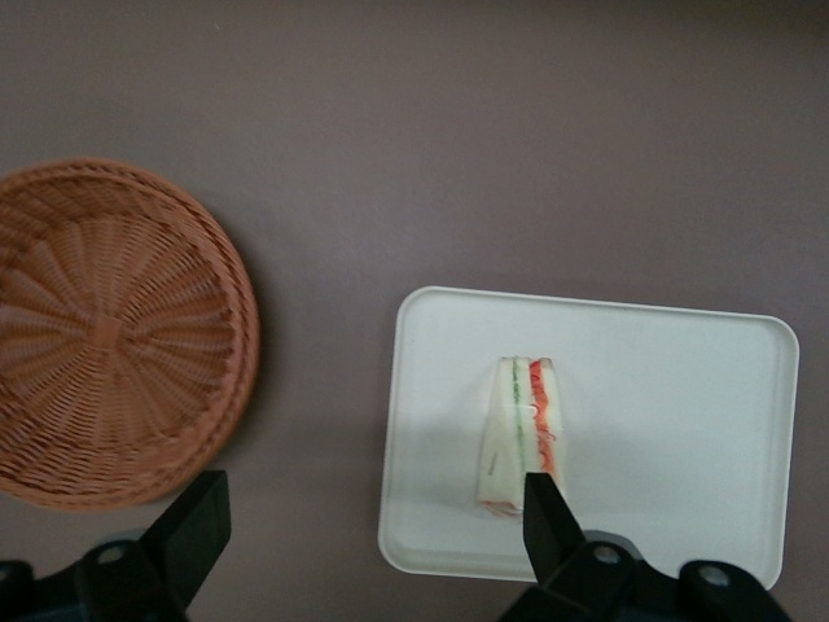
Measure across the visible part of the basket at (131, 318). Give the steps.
True span ≈ 28.0 cm
Edge pixels: (129, 166), (129, 504)
Apparent span = 504 − 166 = 338 px
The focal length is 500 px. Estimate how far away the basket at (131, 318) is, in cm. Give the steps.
Distance = focal length × true span ÷ apparent span = 500 × 28.0 ÷ 338 = 41.4 cm
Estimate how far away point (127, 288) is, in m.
0.45
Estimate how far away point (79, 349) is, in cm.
45.3
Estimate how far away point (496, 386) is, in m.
0.47
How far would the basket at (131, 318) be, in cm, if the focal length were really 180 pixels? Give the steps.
Distance = focal length × true span ÷ apparent span = 180 × 28.0 ÷ 338 = 14.9 cm
